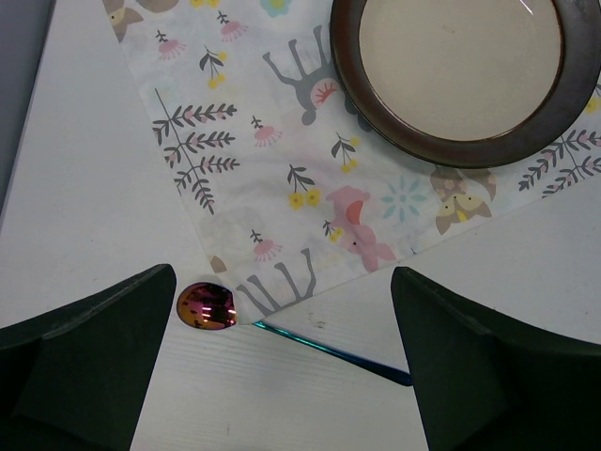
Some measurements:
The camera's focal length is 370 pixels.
Say the depth of the point at (331, 115).
31.7 cm
Estimate depth: the point at (48, 264).
31.2 cm
From the camera's point of view, is the spoon located at (207, 307) more than 10 cm away? Yes or no?
yes
What depth does the camera see the placemat located at (282, 187) at?
31.5 cm
depth of the point at (192, 87)
31.7 cm
camera to the point at (366, 341) distance pls
31.3 cm
How far does the point at (195, 26) lie from the point of view of this shot?
31.9 cm
Find the distance between the point at (252, 46) and the camera.
31.8 cm
